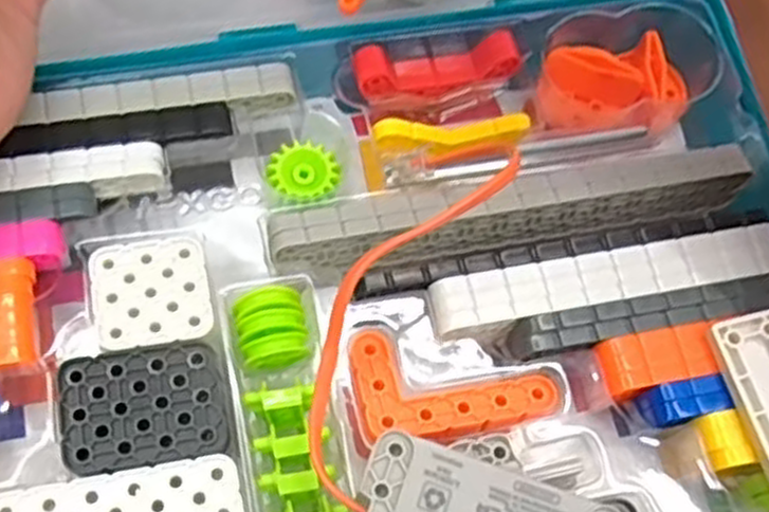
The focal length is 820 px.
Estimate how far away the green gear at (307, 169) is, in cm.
29.9
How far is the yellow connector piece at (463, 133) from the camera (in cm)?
30.3
